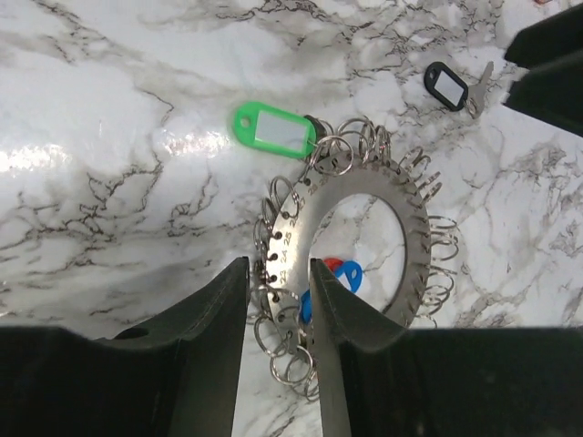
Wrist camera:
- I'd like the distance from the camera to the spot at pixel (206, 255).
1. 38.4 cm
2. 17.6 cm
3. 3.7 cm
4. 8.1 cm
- 2.
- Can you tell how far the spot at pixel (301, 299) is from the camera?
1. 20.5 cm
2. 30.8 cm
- 1.
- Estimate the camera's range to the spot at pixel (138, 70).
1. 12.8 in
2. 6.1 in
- 2.
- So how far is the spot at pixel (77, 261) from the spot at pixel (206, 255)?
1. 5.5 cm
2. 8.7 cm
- 1.
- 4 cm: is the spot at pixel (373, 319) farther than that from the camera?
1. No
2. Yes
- 2.
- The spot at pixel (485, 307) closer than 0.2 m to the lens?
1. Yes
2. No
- 2.
